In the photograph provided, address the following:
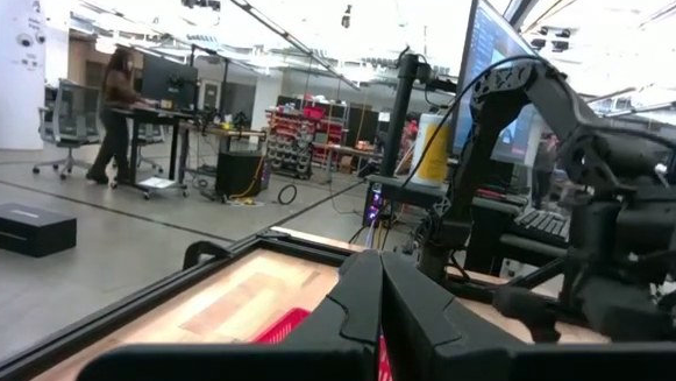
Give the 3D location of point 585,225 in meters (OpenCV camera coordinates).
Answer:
(0.261, 0.037, 0.388)

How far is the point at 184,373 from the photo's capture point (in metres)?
0.035

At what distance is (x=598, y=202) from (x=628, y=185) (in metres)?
0.035

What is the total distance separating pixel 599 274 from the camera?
37.1 cm

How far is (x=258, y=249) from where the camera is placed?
774 mm

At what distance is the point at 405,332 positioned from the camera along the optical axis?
0.244 feet

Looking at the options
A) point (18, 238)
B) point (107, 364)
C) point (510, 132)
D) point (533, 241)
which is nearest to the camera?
point (107, 364)

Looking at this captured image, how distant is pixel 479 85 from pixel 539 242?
0.552 m

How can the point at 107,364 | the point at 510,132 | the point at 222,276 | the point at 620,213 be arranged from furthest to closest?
the point at 510,132
the point at 222,276
the point at 620,213
the point at 107,364

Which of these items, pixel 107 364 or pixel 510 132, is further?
pixel 510 132

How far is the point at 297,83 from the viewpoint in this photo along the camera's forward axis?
196.96 inches

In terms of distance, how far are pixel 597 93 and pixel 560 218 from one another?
401.3 centimetres

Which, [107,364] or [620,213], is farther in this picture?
[620,213]

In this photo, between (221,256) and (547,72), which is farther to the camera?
(221,256)

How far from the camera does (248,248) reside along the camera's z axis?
29.43 inches

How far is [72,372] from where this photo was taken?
0.375 meters

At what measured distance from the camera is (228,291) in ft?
1.931

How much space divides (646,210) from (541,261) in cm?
64.2

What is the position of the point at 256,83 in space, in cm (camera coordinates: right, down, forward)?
(-107.9, -141.9, 505.5)

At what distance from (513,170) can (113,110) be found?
3.537 m

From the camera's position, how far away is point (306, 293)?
24.67 inches

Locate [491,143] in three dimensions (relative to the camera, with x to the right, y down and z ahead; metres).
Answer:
(0.257, -0.078, 0.627)

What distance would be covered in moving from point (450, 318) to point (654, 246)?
0.376 meters
